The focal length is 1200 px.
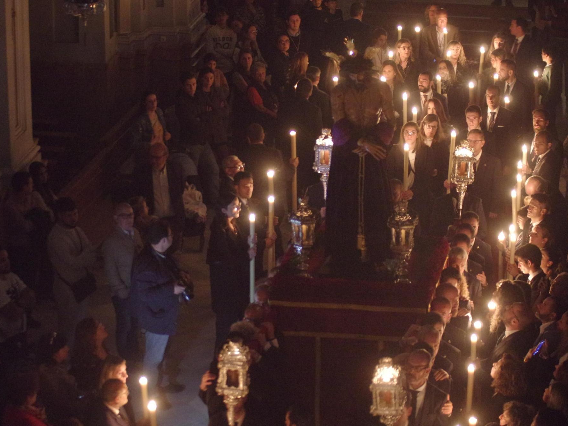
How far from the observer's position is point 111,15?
19.1 metres

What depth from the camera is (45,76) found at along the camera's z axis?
62.0 feet

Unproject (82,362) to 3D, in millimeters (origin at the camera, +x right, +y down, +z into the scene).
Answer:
(-1804, 1343, 10700)

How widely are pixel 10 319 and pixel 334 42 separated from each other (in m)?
11.1

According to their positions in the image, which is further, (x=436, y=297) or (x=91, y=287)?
(x=91, y=287)

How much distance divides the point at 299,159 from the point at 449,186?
3201 mm

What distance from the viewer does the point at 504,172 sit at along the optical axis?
53.4ft

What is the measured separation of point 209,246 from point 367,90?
311 centimetres

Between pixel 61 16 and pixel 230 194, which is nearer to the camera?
pixel 230 194

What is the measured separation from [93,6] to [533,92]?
6818 mm

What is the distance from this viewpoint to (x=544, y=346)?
10496mm

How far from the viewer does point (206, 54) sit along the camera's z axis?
59.5 feet

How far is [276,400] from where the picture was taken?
9812mm

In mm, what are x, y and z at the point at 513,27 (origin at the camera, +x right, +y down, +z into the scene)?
(3954, -3201, 20569)

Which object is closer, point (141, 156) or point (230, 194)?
point (230, 194)

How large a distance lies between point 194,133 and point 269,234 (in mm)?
6056

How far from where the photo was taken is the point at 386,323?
10.2 metres

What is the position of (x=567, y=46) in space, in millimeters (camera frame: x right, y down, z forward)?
(5205, -3051, 21947)

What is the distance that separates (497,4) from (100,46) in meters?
12.7

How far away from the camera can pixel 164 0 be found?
2122cm

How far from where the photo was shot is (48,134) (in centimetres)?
1860

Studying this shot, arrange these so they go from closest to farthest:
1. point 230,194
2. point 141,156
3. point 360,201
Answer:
1. point 360,201
2. point 230,194
3. point 141,156

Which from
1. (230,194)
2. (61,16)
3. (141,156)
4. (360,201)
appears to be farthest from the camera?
(61,16)
